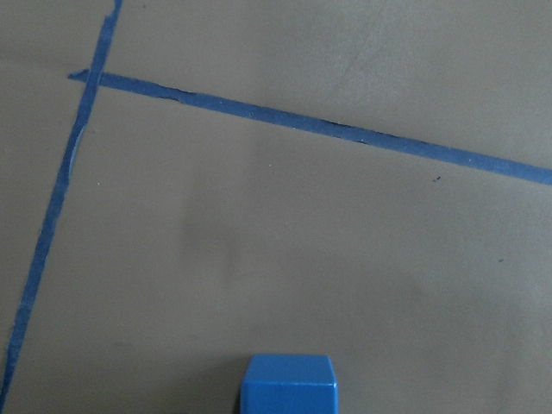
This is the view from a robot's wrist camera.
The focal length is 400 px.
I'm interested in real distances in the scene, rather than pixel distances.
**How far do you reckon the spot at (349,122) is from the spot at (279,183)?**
2.4 in

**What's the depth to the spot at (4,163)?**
10.7 in

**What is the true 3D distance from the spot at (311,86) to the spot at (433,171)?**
3.8 in

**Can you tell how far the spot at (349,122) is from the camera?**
10.4 in

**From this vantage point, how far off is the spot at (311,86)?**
10.5 in

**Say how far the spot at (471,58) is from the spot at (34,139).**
11.8 in

